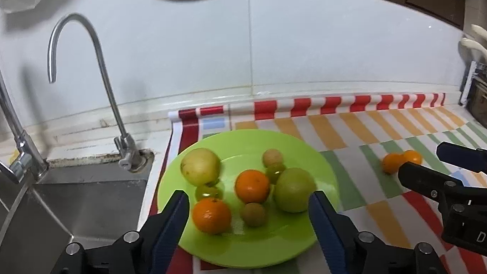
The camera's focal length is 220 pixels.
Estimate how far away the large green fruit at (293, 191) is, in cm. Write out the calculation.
Physical size ≈ 4.9 cm
Opposite edges: (285, 211), (303, 169)
Size in pixels = √((303 - 285)² + (211 - 169)²) = 46 px
Distance from the camera = focal length · physical size / size in pixels = 220 · 4.9 / 46 = 23.4 cm
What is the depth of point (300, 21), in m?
0.335
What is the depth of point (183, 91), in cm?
38.1
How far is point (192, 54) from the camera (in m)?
0.345
